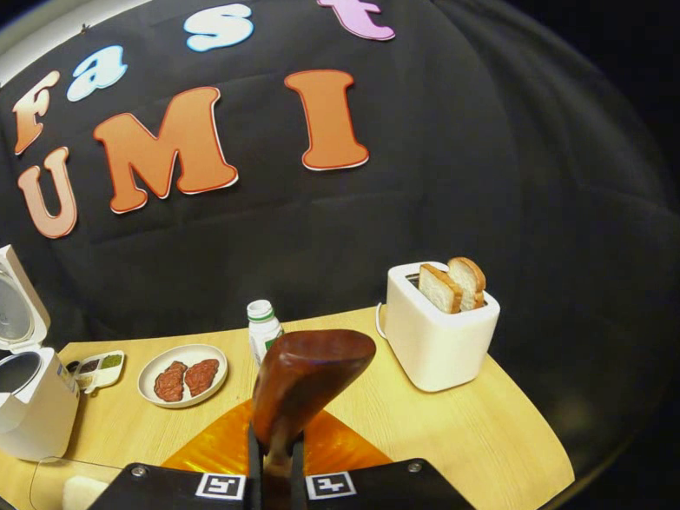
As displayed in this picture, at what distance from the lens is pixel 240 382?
1.437ft

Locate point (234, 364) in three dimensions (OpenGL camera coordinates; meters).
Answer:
(-0.207, -0.254, -0.494)

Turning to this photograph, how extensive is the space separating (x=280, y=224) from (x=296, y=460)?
610 millimetres

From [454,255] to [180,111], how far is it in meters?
0.822

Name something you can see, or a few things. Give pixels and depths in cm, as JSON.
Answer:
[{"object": "wooden spoon", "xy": [305, 374], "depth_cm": 6.5}]

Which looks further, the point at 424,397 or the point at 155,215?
the point at 155,215

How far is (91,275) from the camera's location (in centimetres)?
56.4

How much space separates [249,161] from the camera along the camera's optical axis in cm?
58.4

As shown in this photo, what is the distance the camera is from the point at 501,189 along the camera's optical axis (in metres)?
0.690

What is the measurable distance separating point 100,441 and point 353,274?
2.353ft

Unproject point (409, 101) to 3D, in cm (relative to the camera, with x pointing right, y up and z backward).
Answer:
(20.6, 44.4, -60.3)

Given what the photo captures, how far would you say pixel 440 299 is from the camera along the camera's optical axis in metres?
0.372

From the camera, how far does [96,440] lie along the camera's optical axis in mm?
233

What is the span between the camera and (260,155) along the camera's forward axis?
0.586 m

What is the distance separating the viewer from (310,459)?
2.90 inches

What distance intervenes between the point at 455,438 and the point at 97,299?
95.5 centimetres

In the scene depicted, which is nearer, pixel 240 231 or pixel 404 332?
pixel 404 332

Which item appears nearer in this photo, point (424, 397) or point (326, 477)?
point (326, 477)
